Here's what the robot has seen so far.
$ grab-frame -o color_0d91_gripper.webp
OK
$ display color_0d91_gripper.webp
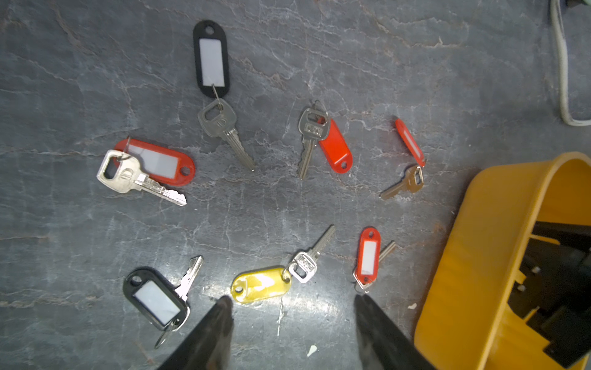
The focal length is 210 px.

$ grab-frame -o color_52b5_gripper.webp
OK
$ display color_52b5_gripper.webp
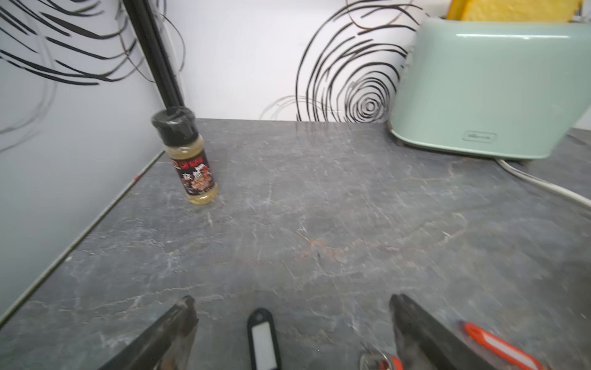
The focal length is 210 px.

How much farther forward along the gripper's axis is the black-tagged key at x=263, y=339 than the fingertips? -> 3 cm
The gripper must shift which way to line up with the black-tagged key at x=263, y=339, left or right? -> Left
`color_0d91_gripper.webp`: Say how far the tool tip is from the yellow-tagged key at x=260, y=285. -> 8 cm
